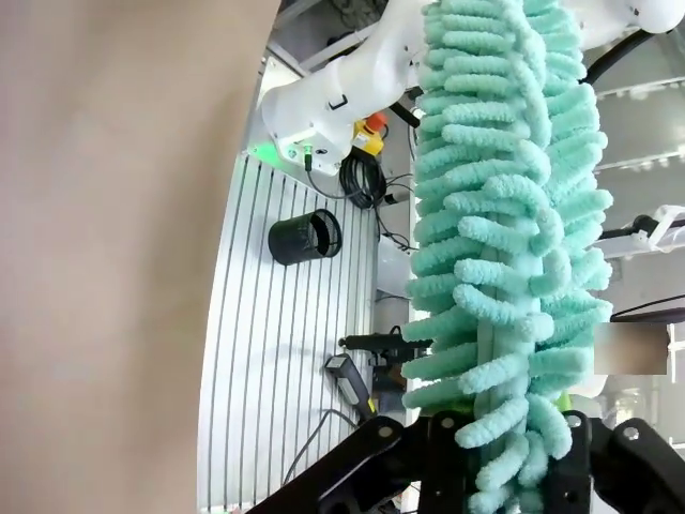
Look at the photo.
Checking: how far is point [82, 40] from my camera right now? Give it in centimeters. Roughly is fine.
Its depth is about 23 centimeters.
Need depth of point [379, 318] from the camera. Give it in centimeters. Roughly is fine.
The depth is 87 centimeters.
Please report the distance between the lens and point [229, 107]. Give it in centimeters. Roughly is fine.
Somewhere near 39 centimeters.
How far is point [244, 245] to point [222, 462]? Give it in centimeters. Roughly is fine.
Just about 31 centimeters.
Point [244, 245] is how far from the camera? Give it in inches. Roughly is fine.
The depth is 22 inches.
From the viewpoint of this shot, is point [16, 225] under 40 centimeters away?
yep
